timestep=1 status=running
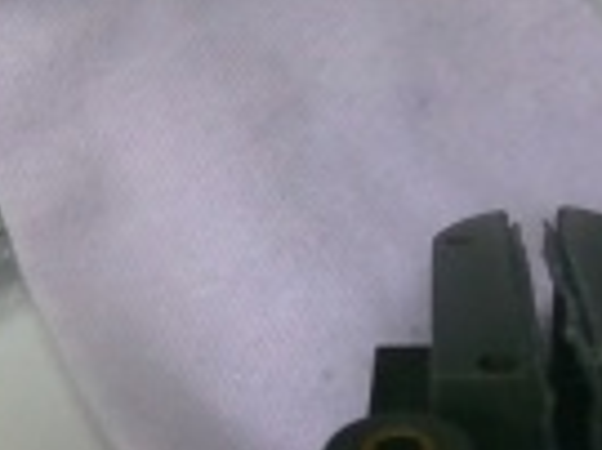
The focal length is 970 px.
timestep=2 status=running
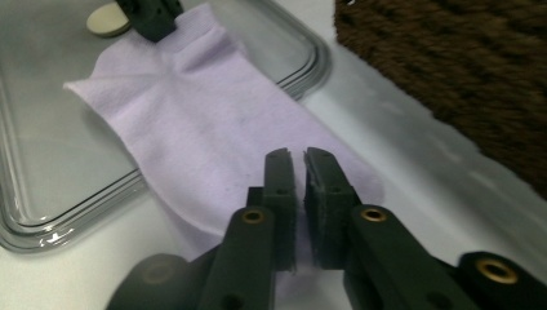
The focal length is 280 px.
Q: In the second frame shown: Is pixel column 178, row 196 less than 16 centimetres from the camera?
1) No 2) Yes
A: 2) Yes
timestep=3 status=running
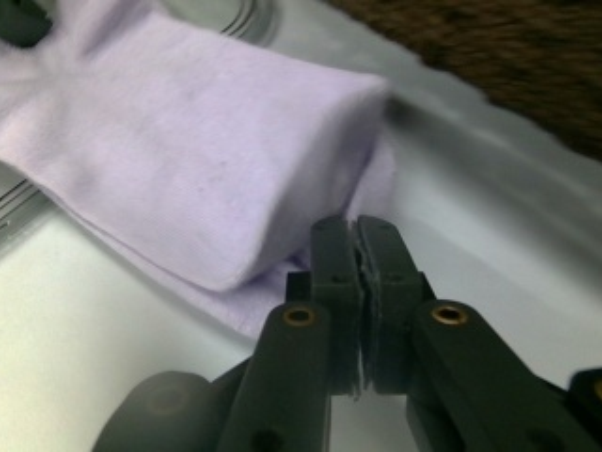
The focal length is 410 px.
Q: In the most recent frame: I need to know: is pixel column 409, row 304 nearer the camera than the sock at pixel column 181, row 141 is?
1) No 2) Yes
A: 2) Yes
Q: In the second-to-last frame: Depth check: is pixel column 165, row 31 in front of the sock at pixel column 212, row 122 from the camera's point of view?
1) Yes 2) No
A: 2) No
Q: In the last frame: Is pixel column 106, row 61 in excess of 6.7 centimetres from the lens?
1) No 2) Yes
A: 2) Yes
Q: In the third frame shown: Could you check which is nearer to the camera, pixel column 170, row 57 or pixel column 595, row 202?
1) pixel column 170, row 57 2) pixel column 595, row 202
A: 2) pixel column 595, row 202
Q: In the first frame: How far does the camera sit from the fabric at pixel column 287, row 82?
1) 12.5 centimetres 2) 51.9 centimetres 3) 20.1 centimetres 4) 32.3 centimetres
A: 1) 12.5 centimetres
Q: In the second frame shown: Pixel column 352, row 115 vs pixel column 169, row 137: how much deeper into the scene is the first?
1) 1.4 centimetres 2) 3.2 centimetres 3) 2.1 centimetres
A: 2) 3.2 centimetres
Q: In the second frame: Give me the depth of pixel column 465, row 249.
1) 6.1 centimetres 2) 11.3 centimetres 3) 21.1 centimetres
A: 2) 11.3 centimetres
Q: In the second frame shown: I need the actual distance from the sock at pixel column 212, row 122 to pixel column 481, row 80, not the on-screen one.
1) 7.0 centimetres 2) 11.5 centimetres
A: 2) 11.5 centimetres
